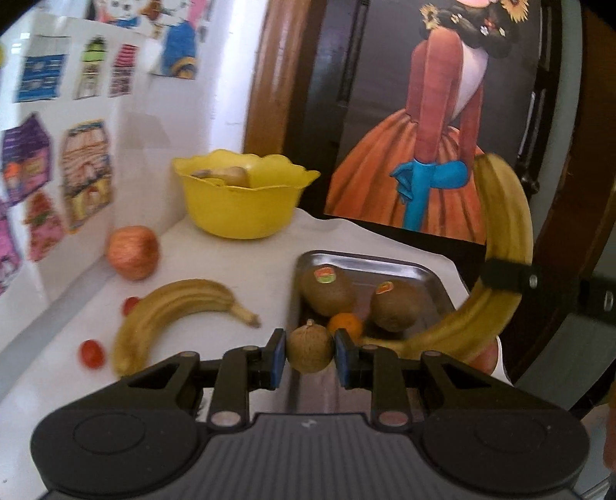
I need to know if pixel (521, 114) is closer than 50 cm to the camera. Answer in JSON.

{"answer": false}

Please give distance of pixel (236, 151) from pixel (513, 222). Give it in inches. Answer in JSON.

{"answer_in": 19.5}

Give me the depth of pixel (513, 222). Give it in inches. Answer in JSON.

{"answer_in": 5.2}

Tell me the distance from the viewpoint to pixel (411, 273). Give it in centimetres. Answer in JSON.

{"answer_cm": 40.4}

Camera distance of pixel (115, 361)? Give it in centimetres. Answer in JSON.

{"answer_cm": 17.5}

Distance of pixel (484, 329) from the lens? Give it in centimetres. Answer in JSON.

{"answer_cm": 14.8}

